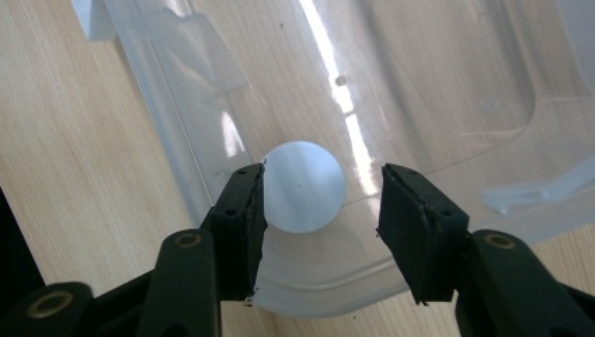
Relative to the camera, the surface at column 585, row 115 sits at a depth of 18.6 centimeters.
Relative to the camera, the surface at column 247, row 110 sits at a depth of 18.5 centimeters.
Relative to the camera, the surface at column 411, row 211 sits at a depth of 8.2 centimeters.
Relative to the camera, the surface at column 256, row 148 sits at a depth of 18.7 centimeters.
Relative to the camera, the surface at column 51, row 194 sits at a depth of 19.0 centimeters.
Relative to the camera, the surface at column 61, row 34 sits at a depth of 18.4 centimeters.
